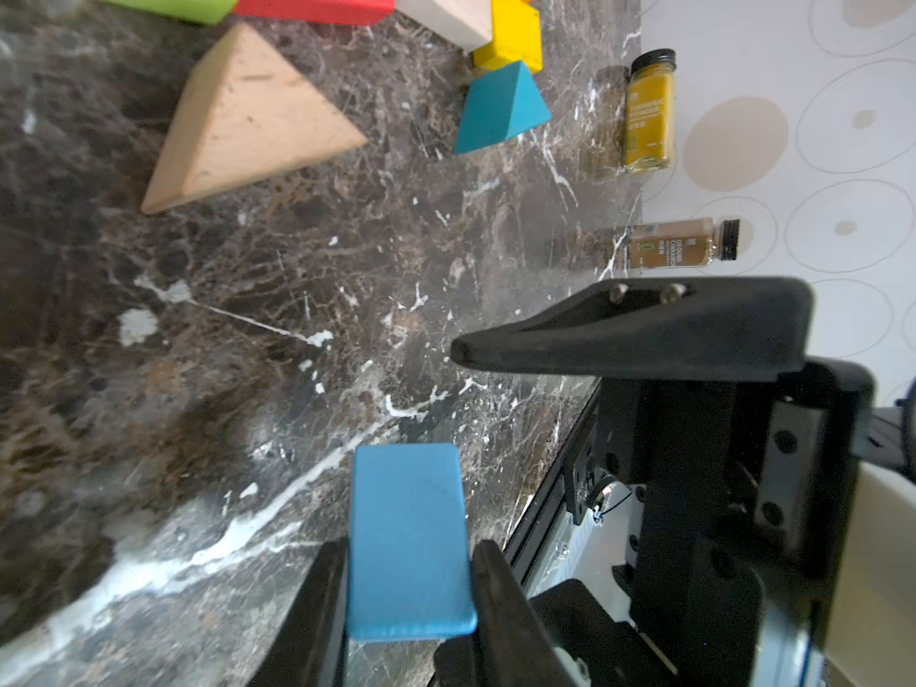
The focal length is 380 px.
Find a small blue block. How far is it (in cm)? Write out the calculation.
Pixel: (409, 588)
Edges: (350, 544), (467, 540)
Span in pixels = sqrt((467 - 350)^2 + (544 - 540)^2) = 117 px
Actual span ≈ 2.7 cm
Distance = focal length * actual span / span in pixels = 380 * 2.7 / 117 = 8.8 cm
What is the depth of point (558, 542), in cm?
33.4
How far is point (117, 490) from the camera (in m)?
0.096
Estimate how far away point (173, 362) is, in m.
0.104
